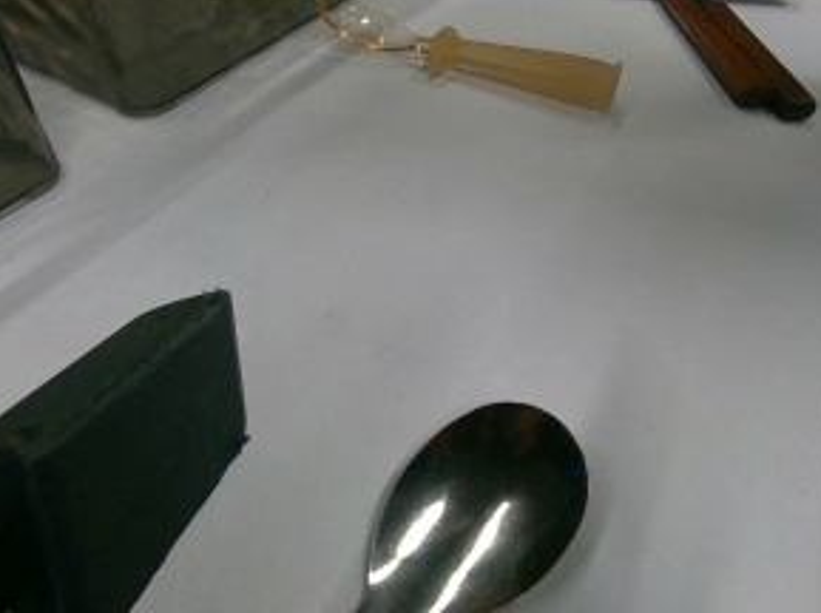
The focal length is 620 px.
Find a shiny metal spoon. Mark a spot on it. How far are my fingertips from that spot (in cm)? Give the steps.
Where the fingertips would meet: pixel (538, 313), depth ≈ 11.4 cm
Shiny metal spoon: pixel (481, 515), depth ≈ 13.1 cm
Ahead = object depth - fingertip depth = 13.1 - 11.4 = 1.7 cm
Right of the fingertips ≈ -1.1 cm
Down from the fingertips ≈ 4.4 cm
Distance = √(ahead² + right² + down²) = √(1.7² + (-1.1)² + 4.4²) = 4.8 cm
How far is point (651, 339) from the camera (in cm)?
18.2
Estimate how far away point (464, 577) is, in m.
0.12
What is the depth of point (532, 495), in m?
0.13
